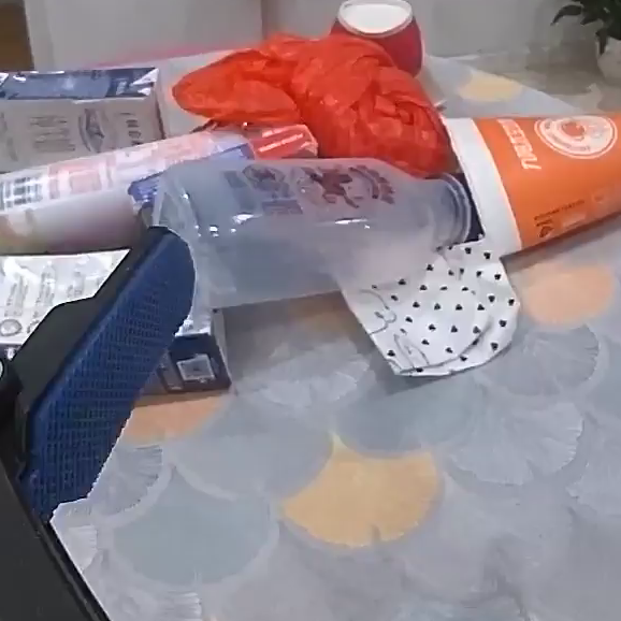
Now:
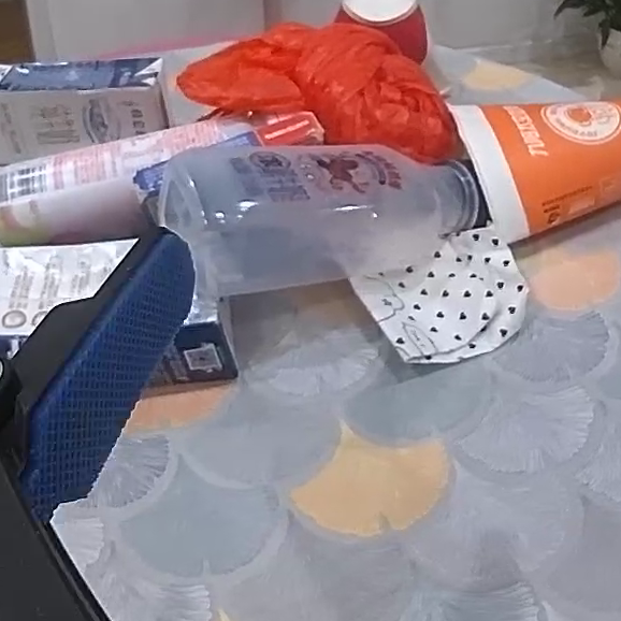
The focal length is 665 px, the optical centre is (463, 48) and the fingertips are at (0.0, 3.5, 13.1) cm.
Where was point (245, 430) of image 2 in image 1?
[237, 440]
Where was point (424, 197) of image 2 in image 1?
[417, 211]
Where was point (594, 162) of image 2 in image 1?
[587, 176]
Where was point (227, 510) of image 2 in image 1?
[219, 520]
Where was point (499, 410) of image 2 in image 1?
[489, 424]
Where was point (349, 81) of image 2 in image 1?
[344, 93]
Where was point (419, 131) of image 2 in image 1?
[413, 145]
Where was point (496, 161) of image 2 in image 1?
[489, 175]
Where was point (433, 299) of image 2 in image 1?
[425, 312]
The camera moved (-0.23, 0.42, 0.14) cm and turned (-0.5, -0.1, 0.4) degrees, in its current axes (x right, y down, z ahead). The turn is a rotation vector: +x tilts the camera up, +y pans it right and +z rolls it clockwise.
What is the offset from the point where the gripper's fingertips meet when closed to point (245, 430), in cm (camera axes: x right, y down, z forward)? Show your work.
Match in image 1: (237, 440)
Lens distortion: too large to triangulate
Depth by eye ≈ 21.4 cm
Right of the camera ≈ -8.4 cm
Down from the camera ≈ 14.7 cm
Offset = (right, down, depth) - fingertips = (-8.4, 14.7, 21.4) - (0.0, 3.5, 13.1) = (-8.4, 11.2, 8.3) cm
Between the fingers? no
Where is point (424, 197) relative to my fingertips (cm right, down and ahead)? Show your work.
Match in image 1: (417, 211)
Lens distortion: small
Corrected for the turn = (417, 211) rotated by (0.5, 0.1, -0.4) degrees = (419, 205)
Disparity in y = 205 - 197 = 8 px, too small to triangulate
Depth by eye ≈ 29.2 cm
Right of the camera ≈ -1.7 cm
Down from the camera ≈ 6.7 cm
Offset = (right, down, depth) - fingertips = (-1.7, 6.7, 29.2) - (0.0, 3.5, 13.1) = (-1.7, 3.2, 16.1) cm
Between the fingers? no
